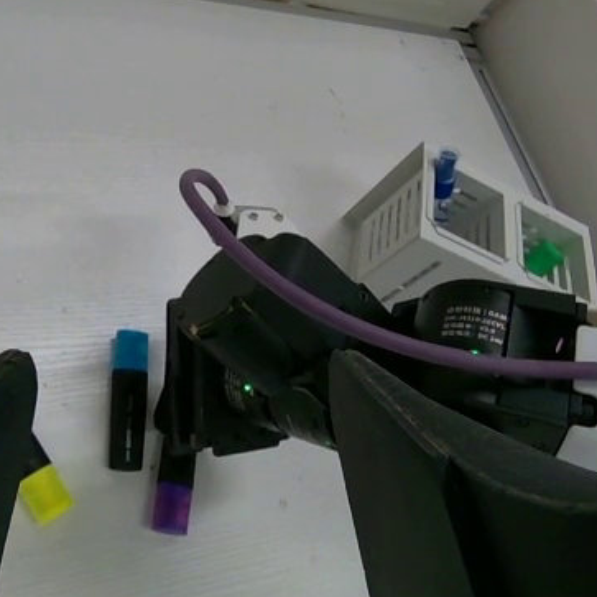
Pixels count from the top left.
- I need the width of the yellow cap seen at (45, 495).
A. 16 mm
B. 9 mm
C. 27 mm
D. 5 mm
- C
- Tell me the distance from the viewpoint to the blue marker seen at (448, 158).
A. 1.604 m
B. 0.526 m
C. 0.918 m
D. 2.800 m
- B
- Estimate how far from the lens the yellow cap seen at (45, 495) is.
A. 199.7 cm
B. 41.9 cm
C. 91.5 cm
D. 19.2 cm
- B
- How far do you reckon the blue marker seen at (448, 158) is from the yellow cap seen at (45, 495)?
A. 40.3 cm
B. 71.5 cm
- A
